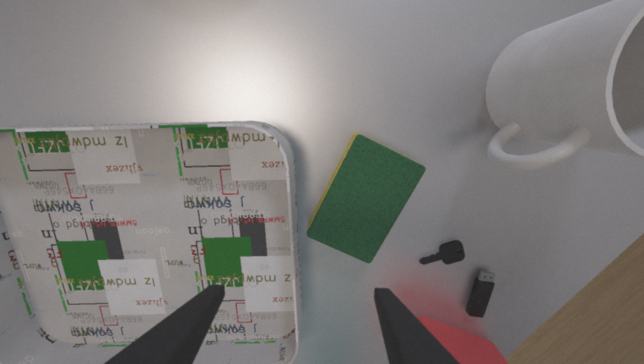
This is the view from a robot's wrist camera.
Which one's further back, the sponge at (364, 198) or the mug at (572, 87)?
The sponge.
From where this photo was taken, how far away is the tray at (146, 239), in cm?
Approx. 27.2cm.
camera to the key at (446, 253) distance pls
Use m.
Approx. 0.276m.
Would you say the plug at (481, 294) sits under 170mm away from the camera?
No.
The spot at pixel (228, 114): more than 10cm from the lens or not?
Yes.
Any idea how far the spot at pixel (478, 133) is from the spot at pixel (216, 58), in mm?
Approx. 233mm.
